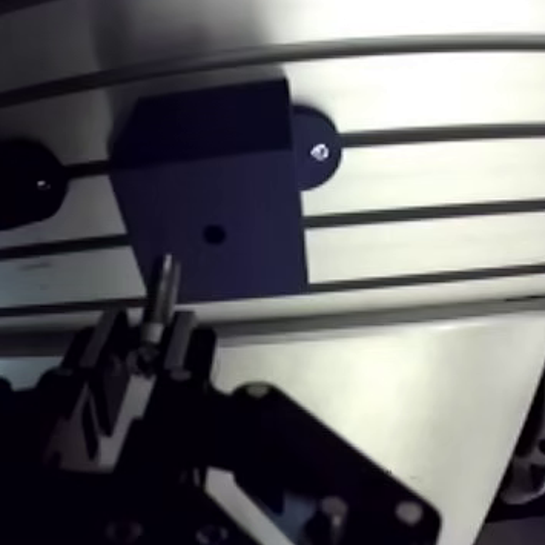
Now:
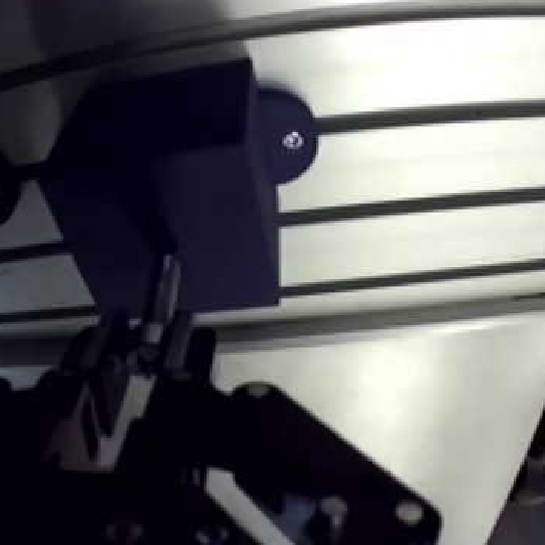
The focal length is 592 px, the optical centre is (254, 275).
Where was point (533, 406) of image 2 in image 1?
[520, 403]
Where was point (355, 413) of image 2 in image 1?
[357, 407]
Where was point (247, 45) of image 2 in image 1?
[284, 67]
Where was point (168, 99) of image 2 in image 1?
[218, 110]
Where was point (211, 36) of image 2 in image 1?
[252, 57]
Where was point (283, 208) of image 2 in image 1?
[307, 212]
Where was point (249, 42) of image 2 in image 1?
[286, 64]
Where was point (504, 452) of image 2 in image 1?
[492, 448]
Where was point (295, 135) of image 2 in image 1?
[322, 147]
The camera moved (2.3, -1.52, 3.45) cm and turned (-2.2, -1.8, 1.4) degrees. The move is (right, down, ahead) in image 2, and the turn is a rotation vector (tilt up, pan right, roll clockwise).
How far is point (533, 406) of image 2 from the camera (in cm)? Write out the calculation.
Same point in image 1: (520, 403)
Lens distortion: too large to triangulate
Depth ≈ 37.9 cm
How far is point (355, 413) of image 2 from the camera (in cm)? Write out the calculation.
Same point in image 1: (357, 407)
Lens distortion: small
With the camera's turn undone = (357, 407) rotated by (2.2, 1.8, -1.4) degrees = (378, 381)
Disparity in y = 381 - 413 = -32 px
Pixels from centre = 381 - 275 = 106 px
Depth = (focal length · move down - pixels from centre · move ahead) / disparity = (592 · (-1.52) - 106 · 3.45) / (-32) = (-899.84 - 365.7) / (-32) = -1265.54 / (-32) = 39.5 cm
